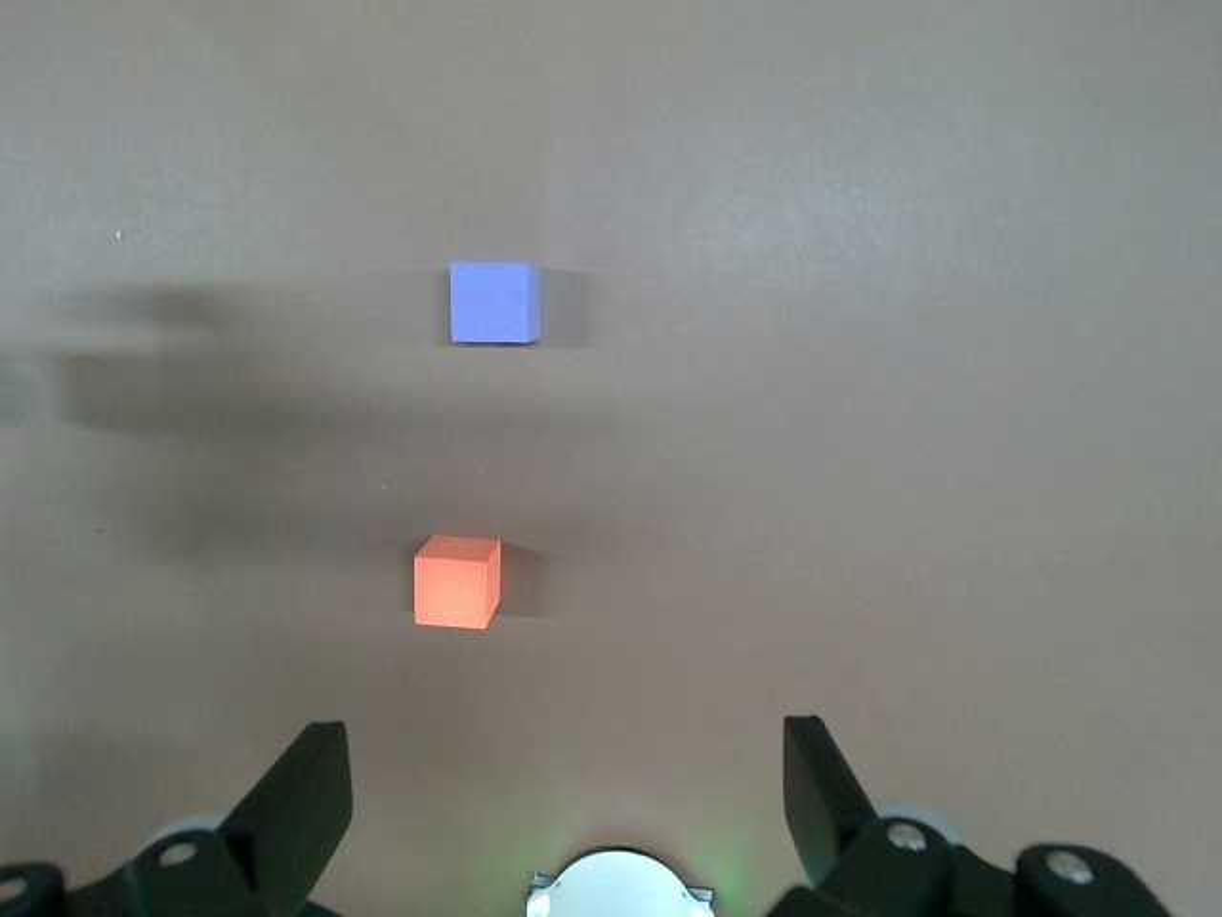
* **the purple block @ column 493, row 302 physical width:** 7cm
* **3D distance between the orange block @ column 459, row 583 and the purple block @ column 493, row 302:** 23cm
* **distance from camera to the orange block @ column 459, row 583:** 62cm
